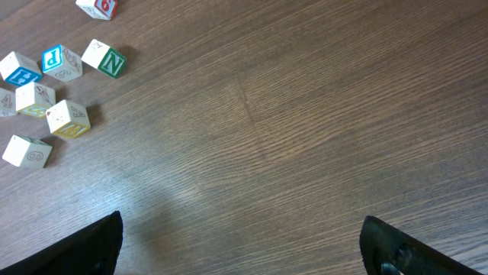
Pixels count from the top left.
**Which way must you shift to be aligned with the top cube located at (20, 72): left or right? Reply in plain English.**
I'd say left.

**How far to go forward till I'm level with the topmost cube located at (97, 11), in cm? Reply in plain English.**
I'd say 28.6 cm.

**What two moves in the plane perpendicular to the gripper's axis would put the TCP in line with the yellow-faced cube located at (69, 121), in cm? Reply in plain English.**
You'd move 19.5 cm to the left and 2.7 cm down.

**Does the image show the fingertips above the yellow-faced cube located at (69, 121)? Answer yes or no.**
No.

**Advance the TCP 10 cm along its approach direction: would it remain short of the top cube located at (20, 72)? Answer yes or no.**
Yes

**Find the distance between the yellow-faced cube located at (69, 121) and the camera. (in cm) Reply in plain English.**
Maybe 27.5 cm.

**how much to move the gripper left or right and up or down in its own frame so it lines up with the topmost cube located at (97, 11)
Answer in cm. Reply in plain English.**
Aligning the claw with the topmost cube located at (97, 11) in gripper coordinates takes 19.1 cm to the left and 8.7 cm up.

